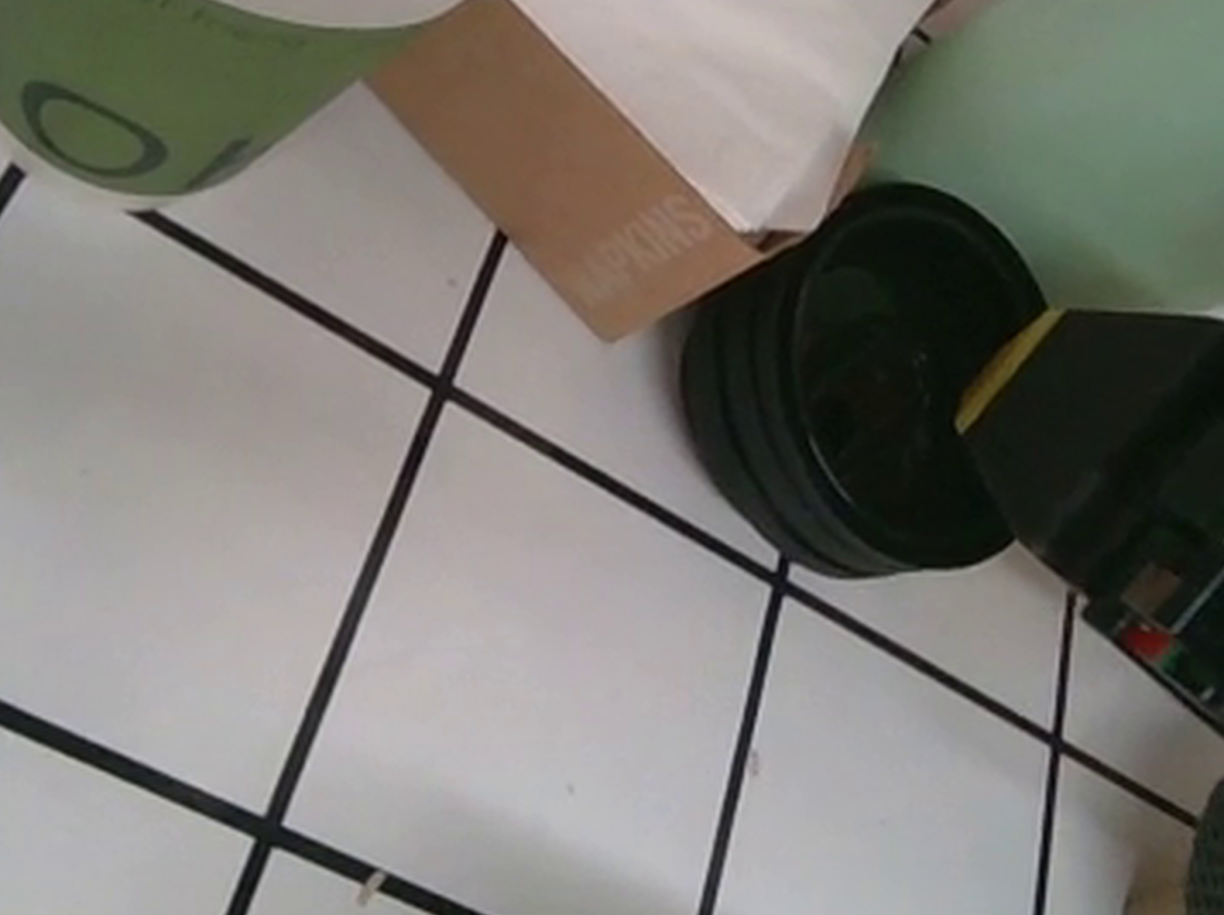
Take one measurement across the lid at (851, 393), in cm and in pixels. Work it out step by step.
Actual size ≈ 9.2 cm
Edges: (825, 575), (882, 182)
Size in pixels = √((882 − 825)² + (575 − 182)²) = 397 px
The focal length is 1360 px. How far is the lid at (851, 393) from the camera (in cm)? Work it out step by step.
Depth = focal length × actual size ÷ size in pixels = 1360 × 9.2 ÷ 397 = 31.5 cm
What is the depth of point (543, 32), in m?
0.28
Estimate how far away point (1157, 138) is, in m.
0.32
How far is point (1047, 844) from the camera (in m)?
0.35
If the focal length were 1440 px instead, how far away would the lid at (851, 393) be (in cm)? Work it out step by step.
Depth = focal length × actual size ÷ size in pixels = 1440 × 9.2 ÷ 397 = 33.4 cm
